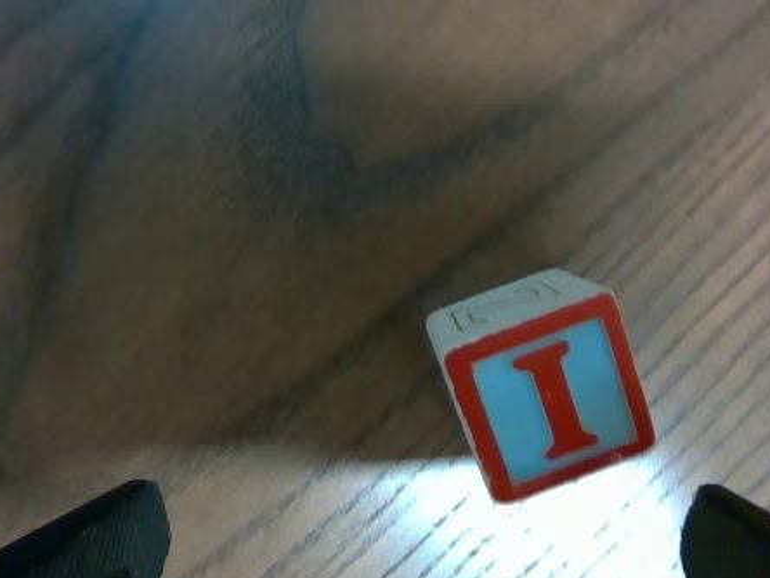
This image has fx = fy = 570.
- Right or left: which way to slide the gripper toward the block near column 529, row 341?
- Right
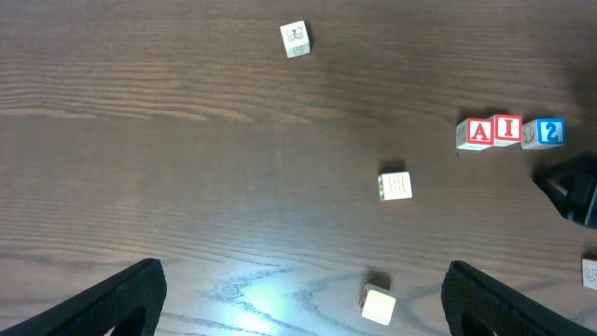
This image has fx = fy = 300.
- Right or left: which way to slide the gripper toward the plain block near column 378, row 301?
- Right
